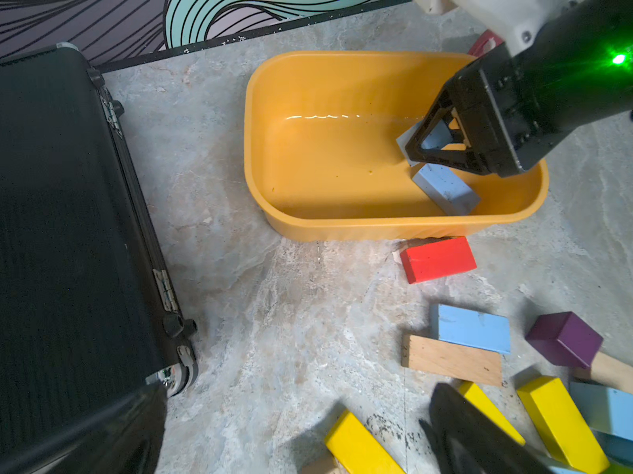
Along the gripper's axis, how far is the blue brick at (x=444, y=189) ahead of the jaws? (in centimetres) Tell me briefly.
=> 19.1 cm.
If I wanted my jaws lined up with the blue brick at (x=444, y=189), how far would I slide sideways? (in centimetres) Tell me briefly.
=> From here, 14.4 cm to the right.
